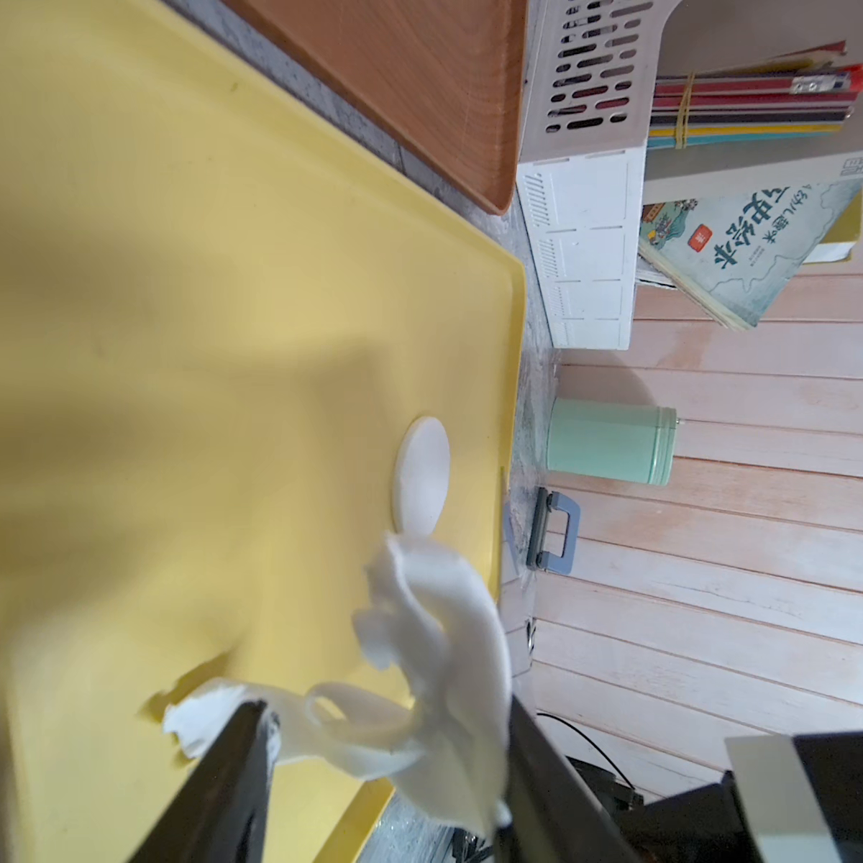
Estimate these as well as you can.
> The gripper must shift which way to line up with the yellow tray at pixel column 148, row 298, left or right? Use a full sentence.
The yellow tray at pixel column 148, row 298 lies to the gripper's left.
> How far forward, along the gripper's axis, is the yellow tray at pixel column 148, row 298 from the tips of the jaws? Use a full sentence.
Counting only the direction the gripper points, the yellow tray at pixel column 148, row 298 is ahead of the jaw tips by 48 millimetres.
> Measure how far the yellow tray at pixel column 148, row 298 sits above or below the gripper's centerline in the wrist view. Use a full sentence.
The TCP, moving up or down in the tool frame to center on the yellow tray at pixel column 148, row 298, needs to go 66 millimetres up.
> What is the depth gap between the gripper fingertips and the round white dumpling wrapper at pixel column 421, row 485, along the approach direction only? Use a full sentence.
Along the tool axis, the round white dumpling wrapper at pixel column 421, row 485 sits beyond the tool tip by 156 millimetres.
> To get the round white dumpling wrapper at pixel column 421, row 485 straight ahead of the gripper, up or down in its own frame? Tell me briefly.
It's down.
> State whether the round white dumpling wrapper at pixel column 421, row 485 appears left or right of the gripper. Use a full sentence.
To center on the round white dumpling wrapper at pixel column 421, row 485, the arm must translate right.
